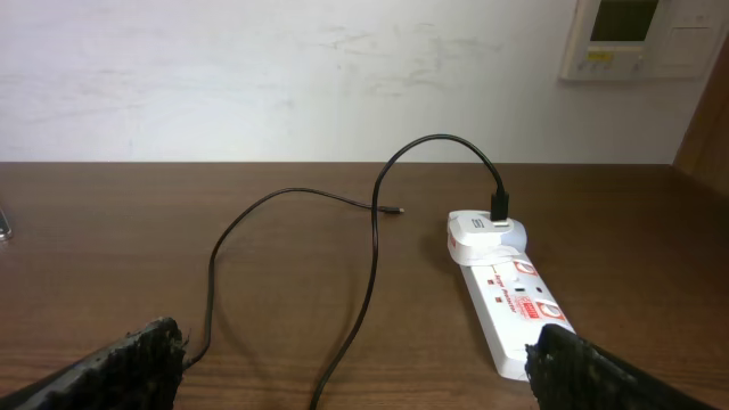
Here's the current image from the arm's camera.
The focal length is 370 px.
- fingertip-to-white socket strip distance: 9.9 in
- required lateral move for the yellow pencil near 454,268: not found
